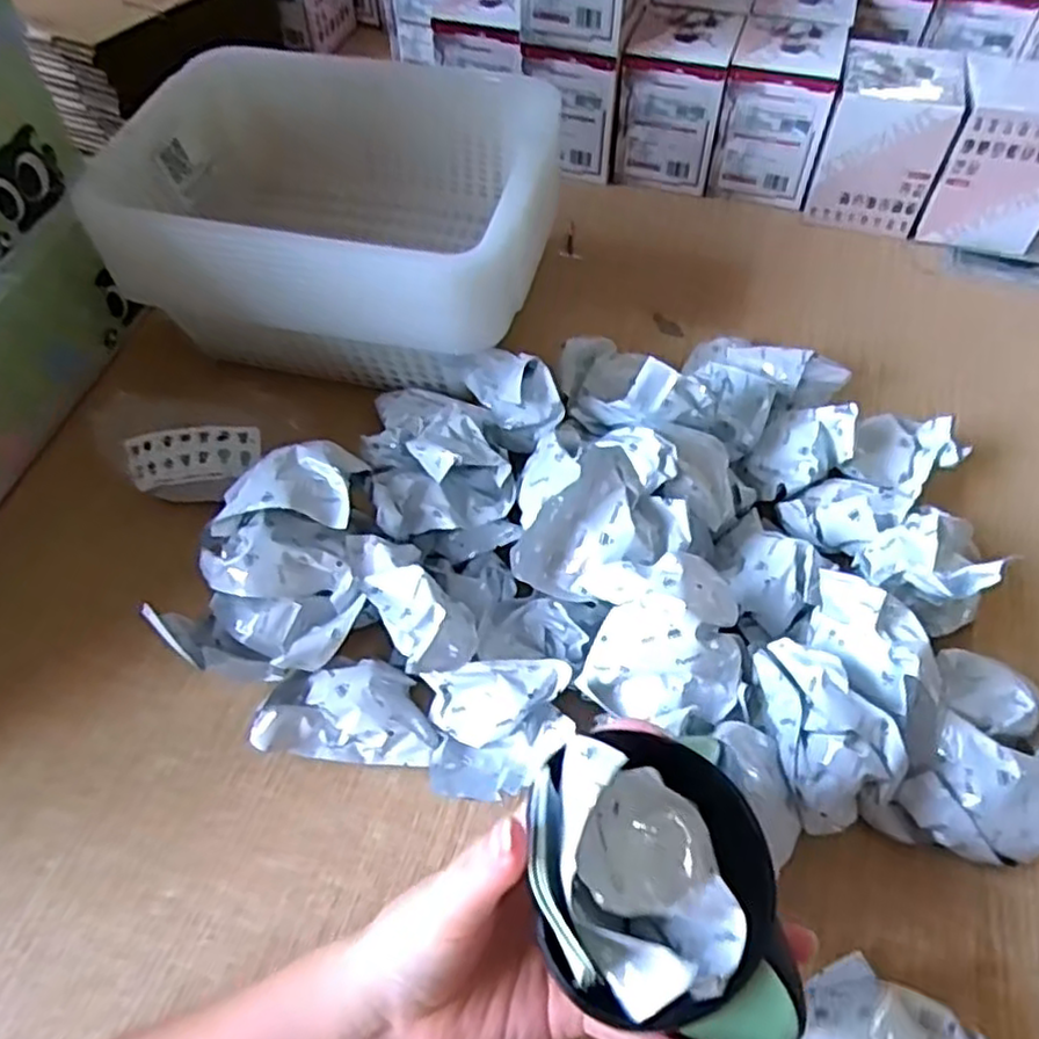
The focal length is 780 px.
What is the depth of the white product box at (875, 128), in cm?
62.5
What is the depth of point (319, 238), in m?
0.470
